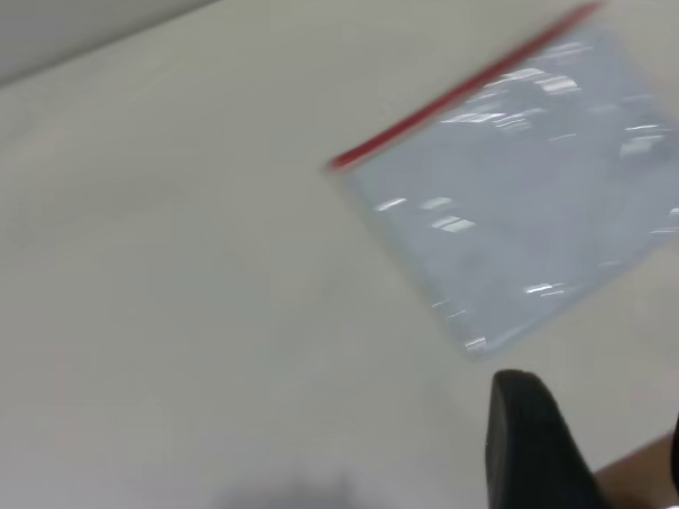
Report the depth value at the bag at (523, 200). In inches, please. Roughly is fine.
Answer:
26in
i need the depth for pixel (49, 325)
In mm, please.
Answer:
623mm
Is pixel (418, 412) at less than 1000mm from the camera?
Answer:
Yep
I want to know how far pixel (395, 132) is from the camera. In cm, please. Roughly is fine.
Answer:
68cm
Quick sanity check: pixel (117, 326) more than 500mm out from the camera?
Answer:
Yep
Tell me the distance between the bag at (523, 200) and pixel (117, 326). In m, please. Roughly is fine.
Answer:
0.40m
